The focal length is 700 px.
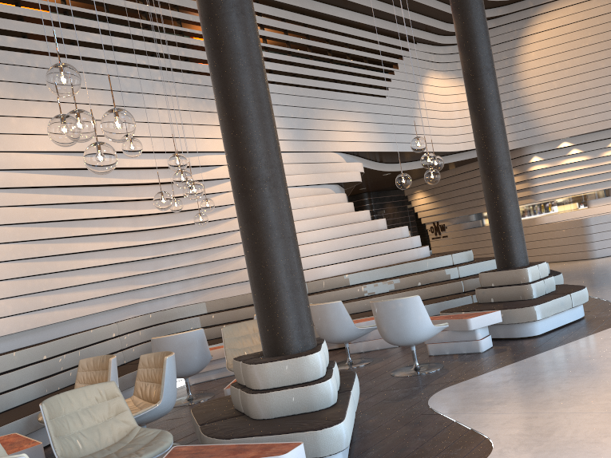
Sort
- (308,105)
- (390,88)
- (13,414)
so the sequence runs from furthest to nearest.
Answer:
1. (390,88)
2. (308,105)
3. (13,414)

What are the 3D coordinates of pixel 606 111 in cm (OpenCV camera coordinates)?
(639, -249, 1509)

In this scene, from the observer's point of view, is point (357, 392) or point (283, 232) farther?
point (357, 392)

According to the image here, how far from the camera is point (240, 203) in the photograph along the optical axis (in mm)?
4704

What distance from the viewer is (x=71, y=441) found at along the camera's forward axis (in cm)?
428

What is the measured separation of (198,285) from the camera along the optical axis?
972 centimetres

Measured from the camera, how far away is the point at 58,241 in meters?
7.65

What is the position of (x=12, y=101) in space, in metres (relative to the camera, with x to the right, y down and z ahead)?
(-2.98, -1.29, 7.27)

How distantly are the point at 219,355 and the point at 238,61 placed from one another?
15.5 feet

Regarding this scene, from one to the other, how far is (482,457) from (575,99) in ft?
42.3

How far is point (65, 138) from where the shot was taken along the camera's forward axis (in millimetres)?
3652

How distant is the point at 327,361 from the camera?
488cm

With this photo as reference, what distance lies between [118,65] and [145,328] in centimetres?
334

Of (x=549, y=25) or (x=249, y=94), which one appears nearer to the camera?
(x=249, y=94)

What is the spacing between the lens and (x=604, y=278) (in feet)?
37.7

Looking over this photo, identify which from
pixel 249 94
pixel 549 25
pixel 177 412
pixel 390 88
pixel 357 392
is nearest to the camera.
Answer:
pixel 249 94

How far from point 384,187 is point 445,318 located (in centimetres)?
1334

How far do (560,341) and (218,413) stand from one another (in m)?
3.79

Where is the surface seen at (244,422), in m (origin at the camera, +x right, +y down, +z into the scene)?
(-0.40, 1.25, 4.47)

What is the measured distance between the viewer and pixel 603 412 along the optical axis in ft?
14.5

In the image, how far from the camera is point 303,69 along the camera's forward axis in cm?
1155

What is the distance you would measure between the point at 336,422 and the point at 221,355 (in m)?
4.68

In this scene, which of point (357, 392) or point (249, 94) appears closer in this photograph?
point (249, 94)
